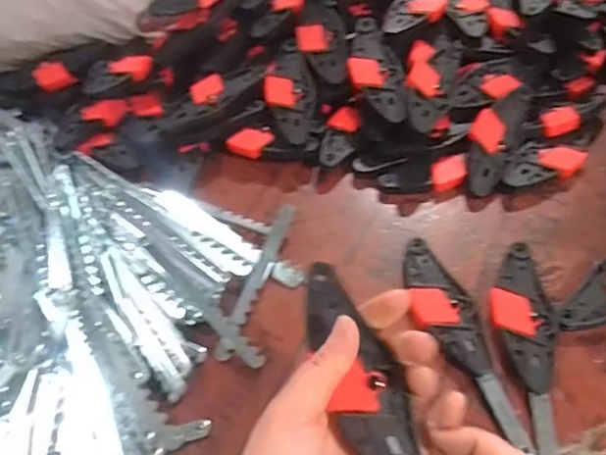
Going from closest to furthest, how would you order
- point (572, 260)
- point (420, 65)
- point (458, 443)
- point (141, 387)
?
point (458, 443) < point (141, 387) < point (572, 260) < point (420, 65)

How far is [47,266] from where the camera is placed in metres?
0.439

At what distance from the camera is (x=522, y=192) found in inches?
20.06

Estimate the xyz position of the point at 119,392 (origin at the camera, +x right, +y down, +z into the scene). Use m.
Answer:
(-0.132, 0.119, 0.392)

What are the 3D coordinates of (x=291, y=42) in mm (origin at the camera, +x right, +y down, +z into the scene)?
(-12, -194, 573)

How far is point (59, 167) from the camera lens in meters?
0.504

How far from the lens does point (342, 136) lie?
541 millimetres

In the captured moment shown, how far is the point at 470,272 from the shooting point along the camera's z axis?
1.527 feet

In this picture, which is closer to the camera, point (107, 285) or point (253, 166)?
point (107, 285)

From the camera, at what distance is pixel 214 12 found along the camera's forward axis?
1.919ft

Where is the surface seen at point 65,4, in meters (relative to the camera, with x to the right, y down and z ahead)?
(-0.252, -0.236, 0.577)

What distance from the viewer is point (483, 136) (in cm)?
51.7

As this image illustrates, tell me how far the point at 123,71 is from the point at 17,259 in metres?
0.224

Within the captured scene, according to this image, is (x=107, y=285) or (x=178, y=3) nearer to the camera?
(x=107, y=285)

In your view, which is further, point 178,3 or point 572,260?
point 178,3

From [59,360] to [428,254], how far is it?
30.1 cm

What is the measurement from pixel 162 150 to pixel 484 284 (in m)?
0.323

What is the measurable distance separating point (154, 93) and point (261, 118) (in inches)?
5.16

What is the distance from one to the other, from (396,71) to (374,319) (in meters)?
0.315

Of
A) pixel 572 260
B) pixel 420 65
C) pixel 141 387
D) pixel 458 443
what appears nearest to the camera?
pixel 458 443

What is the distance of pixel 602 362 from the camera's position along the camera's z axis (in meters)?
0.412

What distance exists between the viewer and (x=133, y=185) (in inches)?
20.29

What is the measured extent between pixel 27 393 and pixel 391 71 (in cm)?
42.0
